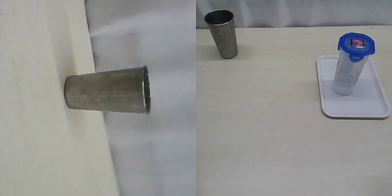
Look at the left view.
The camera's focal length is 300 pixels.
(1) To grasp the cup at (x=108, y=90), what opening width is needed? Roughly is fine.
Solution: 7 centimetres
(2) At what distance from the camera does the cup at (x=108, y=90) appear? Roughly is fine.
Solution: 51 centimetres
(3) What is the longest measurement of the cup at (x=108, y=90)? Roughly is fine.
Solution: 16 centimetres
